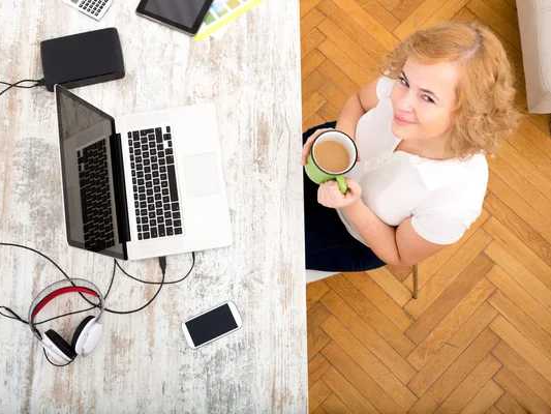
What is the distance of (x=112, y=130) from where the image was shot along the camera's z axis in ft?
4.04

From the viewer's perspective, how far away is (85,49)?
1.24m

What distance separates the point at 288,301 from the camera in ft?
3.84

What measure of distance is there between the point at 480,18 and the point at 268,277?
176 centimetres

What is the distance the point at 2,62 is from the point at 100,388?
878 mm

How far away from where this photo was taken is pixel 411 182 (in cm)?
116

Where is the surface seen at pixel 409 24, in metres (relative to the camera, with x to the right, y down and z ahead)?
(0.62, -0.84, 2.21)

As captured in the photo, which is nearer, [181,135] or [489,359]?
[181,135]

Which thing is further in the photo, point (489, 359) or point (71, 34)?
point (489, 359)

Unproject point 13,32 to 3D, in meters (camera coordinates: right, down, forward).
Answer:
(-0.70, -0.46, 1.28)

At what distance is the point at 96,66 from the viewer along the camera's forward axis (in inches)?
48.7

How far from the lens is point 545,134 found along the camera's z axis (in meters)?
2.11

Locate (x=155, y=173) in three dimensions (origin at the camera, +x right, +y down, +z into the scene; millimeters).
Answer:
(-302, -84, 1207)

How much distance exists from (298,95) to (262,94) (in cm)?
10

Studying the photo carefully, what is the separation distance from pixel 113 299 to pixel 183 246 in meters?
0.22

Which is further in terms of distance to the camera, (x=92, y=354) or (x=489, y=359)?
(x=489, y=359)

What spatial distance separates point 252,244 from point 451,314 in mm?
1142

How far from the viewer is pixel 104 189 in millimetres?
1170

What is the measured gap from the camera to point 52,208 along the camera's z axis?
121 cm

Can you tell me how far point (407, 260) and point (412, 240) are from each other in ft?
0.29

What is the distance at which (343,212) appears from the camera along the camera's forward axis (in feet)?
4.51
